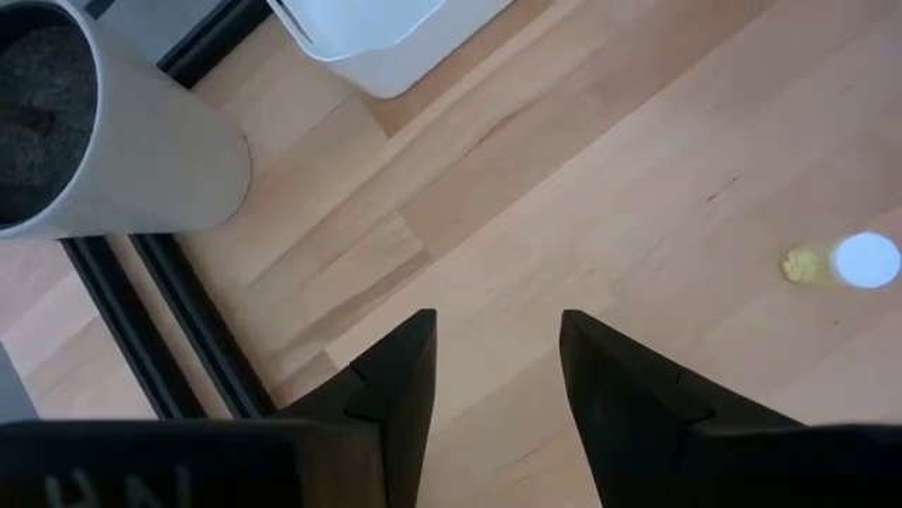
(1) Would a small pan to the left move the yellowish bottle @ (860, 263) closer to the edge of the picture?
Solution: Yes.
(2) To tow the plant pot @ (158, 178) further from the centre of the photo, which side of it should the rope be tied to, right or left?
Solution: Left.
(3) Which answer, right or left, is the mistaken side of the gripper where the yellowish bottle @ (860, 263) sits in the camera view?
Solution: Left.
